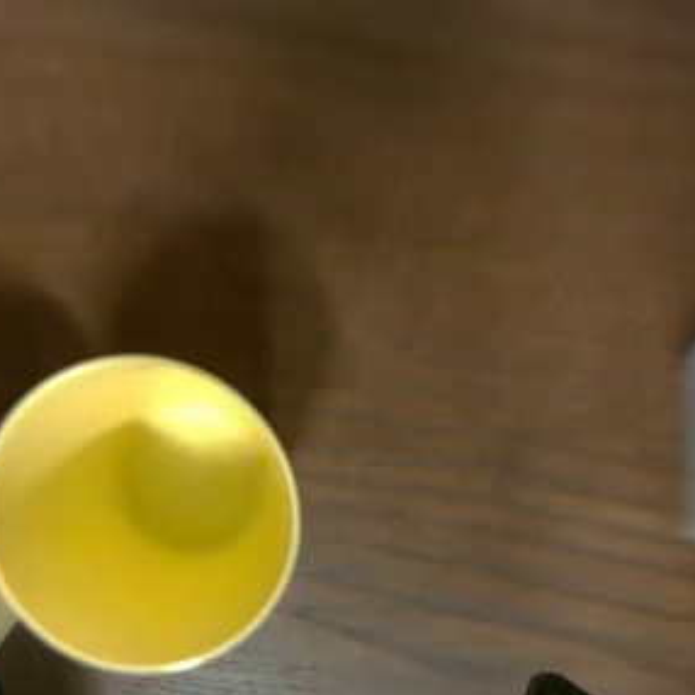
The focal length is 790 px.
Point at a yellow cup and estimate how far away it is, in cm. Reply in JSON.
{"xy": [137, 487], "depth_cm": 27.0}
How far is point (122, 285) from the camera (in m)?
0.271
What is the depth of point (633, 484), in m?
0.258
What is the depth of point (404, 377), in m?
0.264
